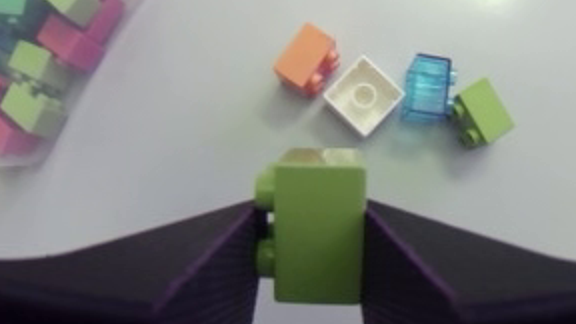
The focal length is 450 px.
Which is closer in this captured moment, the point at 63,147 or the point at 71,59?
the point at 71,59

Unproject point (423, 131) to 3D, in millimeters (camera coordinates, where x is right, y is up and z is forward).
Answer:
(77, 17, 251)

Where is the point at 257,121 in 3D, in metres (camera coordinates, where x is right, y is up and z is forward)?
(-0.018, 0.024, 0.263)

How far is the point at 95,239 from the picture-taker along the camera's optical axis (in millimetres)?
271

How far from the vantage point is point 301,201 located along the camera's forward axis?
90 millimetres

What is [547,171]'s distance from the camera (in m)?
0.241

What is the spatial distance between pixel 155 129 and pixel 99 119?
4.1cm

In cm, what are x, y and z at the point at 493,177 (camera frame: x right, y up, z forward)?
(11.8, -1.2, 24.5)

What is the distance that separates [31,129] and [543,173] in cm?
30.6

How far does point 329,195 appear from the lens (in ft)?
0.293

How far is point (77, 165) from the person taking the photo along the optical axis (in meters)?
0.275

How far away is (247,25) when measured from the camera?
267mm

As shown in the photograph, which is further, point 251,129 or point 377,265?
point 251,129

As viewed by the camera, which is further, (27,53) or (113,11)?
(113,11)

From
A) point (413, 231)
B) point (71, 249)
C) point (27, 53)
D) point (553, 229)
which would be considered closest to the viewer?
point (413, 231)

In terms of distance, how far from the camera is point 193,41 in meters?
0.271

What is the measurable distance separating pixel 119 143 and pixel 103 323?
9.72 inches

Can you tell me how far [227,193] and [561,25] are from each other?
235mm

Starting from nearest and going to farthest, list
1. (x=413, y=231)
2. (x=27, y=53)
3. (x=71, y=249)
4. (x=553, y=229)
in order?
(x=413, y=231) → (x=27, y=53) → (x=553, y=229) → (x=71, y=249)

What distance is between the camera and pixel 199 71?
10.59 inches

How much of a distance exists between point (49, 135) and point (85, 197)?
0.151 ft

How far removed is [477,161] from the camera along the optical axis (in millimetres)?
247

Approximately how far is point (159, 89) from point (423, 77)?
0.517ft
